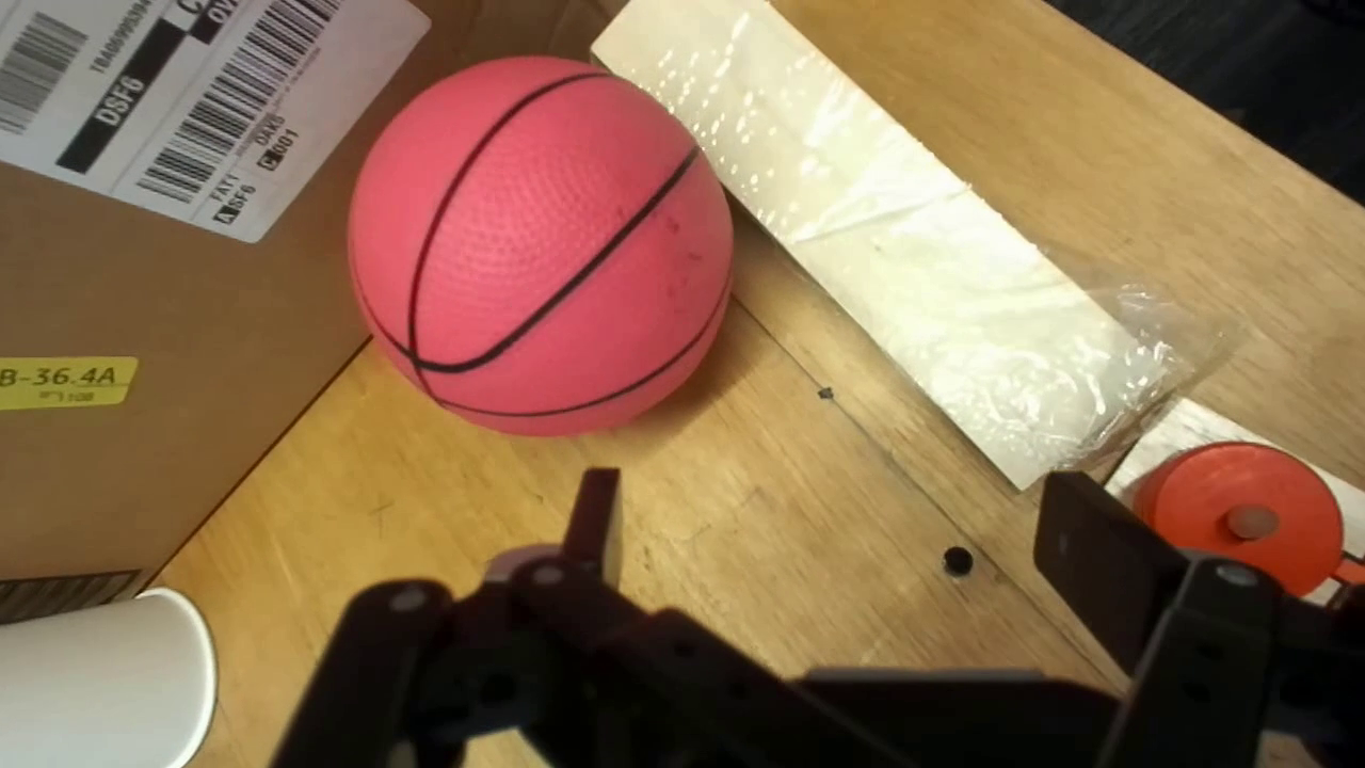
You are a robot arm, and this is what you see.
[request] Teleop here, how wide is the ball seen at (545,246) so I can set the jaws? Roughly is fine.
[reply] 11 centimeters
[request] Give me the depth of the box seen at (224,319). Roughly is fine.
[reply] 30 centimeters
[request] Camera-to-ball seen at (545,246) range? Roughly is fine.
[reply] 19 centimeters
